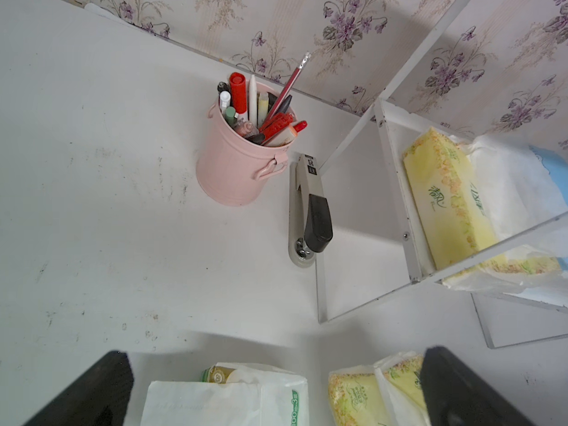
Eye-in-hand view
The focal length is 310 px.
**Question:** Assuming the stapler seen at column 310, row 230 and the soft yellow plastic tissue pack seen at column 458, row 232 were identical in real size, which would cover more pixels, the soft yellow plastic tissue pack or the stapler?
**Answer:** the soft yellow plastic tissue pack

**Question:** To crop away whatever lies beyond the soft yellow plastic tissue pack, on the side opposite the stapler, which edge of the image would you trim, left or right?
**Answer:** right

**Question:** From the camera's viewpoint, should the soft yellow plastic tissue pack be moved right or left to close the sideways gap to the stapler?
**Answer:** left

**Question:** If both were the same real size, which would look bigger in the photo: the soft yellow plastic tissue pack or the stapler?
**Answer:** the soft yellow plastic tissue pack

